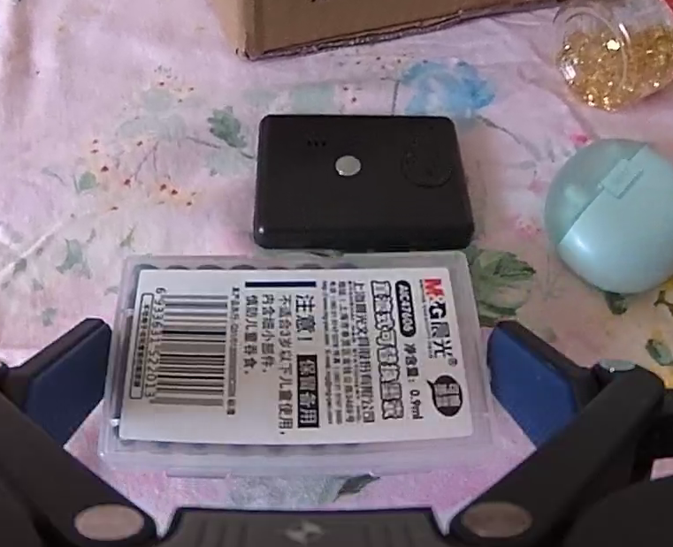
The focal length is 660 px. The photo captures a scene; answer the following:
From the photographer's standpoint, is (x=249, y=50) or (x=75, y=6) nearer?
(x=249, y=50)

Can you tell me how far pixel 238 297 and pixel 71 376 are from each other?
4.5cm

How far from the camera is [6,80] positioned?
0.756 ft

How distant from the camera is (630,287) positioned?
7.40 inches

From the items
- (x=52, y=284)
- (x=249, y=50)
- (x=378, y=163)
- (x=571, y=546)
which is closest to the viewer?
(x=571, y=546)

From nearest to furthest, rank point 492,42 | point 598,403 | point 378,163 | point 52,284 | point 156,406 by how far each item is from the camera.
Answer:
point 598,403
point 156,406
point 52,284
point 378,163
point 492,42

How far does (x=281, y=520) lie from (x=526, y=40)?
0.244 meters

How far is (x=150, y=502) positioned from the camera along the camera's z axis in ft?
0.510

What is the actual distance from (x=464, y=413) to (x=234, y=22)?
164mm

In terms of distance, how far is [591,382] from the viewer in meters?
0.109

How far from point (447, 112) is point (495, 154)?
2.4 centimetres

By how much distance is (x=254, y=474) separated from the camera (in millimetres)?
136

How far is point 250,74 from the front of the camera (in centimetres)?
23.9

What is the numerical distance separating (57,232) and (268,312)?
0.088m

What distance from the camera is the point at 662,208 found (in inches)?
7.50

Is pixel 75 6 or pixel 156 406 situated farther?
pixel 75 6

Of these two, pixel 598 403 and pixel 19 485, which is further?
pixel 598 403

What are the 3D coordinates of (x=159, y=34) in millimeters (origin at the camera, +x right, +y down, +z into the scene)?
(-73, -97, 251)

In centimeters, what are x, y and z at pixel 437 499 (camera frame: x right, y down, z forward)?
(2.6, 5.9, 16.2)

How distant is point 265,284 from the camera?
0.505ft

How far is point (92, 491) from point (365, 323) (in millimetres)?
90

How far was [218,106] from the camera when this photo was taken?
0.228 m

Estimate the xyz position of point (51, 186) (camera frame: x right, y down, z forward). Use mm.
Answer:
(-95, -27, 204)
